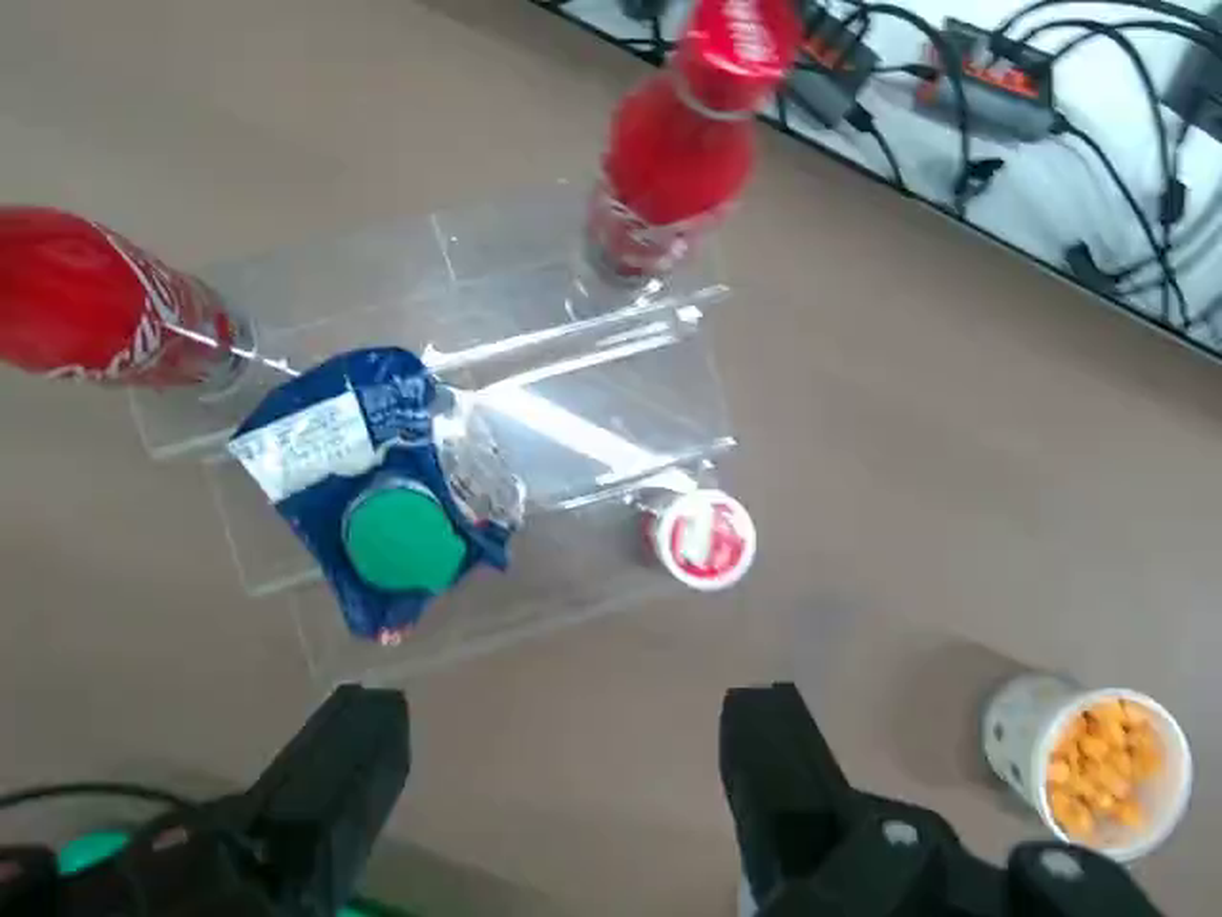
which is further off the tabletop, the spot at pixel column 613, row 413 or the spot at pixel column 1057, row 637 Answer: the spot at pixel column 613, row 413
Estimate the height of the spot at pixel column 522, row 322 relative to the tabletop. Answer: 14.4 centimetres
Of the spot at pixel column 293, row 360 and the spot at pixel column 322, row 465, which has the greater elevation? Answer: the spot at pixel column 322, row 465
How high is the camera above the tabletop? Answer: 51.4 centimetres
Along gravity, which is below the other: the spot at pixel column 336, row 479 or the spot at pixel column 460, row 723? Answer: the spot at pixel column 460, row 723
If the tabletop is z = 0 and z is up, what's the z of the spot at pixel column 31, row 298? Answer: 28.6 centimetres
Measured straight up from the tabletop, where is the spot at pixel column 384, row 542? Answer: 28.5 centimetres
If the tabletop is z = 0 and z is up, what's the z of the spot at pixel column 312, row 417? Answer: 29.0 centimetres
